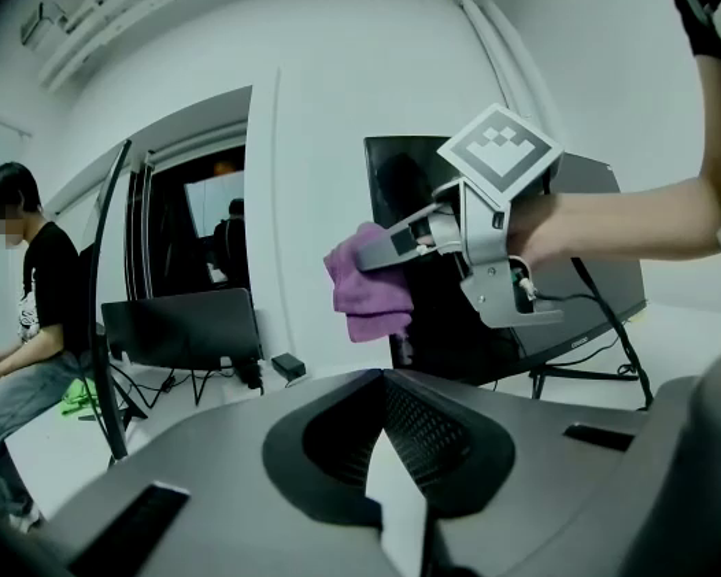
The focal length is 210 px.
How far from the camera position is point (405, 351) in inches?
9.78

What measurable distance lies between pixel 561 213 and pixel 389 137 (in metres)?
0.256

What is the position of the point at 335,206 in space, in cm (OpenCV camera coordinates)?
(-8.7, -26.6, 64.2)

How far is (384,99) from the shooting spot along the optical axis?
0.597 meters

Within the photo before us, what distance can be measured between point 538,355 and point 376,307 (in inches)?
10.20

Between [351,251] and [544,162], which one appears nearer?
[544,162]

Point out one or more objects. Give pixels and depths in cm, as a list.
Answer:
- cloth (369, 280): 20.4 cm
- monitor (458, 329): 24.3 cm

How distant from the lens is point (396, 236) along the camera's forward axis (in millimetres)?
167

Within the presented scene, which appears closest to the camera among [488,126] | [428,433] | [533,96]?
[428,433]

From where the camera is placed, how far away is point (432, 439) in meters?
0.073

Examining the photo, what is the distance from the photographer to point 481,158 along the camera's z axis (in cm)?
10.7

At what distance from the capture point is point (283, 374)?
50.0 centimetres

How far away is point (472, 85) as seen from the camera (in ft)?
1.898

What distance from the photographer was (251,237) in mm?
627

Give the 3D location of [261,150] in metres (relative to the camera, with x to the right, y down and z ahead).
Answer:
(-0.355, -0.463, 0.595)

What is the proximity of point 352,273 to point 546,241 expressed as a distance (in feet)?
0.571

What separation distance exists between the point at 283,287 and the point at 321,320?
6.41 inches

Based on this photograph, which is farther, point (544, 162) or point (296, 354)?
point (296, 354)
